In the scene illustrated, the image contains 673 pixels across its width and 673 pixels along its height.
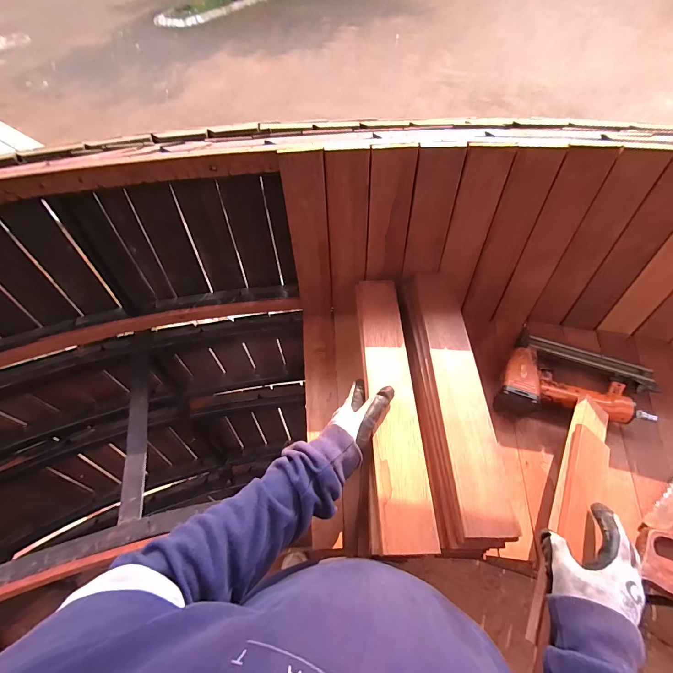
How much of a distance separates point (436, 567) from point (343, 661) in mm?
1160

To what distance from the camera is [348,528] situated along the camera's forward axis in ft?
1.586

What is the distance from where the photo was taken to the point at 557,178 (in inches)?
19.46

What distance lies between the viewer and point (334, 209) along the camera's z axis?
0.546 m

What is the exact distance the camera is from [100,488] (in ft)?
3.301

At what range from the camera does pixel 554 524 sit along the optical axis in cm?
42.4

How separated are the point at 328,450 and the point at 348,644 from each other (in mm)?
213

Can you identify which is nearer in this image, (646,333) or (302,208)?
(302,208)

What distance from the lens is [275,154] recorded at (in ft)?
1.579

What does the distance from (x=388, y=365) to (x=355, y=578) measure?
0.909 feet

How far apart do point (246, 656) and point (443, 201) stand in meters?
0.564

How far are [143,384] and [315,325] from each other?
345 millimetres

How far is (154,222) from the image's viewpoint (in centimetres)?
59.9

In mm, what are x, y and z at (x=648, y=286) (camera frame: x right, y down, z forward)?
(540, -86, 589)

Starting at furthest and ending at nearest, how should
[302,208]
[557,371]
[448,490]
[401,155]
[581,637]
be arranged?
[557,371], [302,208], [401,155], [448,490], [581,637]

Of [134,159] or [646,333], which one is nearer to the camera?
[134,159]

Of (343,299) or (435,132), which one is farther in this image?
(343,299)

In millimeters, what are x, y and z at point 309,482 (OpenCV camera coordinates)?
(-31, 168, 393)

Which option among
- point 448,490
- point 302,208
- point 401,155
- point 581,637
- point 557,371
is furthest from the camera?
point 557,371

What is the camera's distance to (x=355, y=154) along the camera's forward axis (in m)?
0.485

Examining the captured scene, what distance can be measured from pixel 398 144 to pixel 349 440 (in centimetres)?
41.1

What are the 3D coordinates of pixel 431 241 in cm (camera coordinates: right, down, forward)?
(16.4, -16.4, 58.6)

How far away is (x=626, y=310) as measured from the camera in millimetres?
630
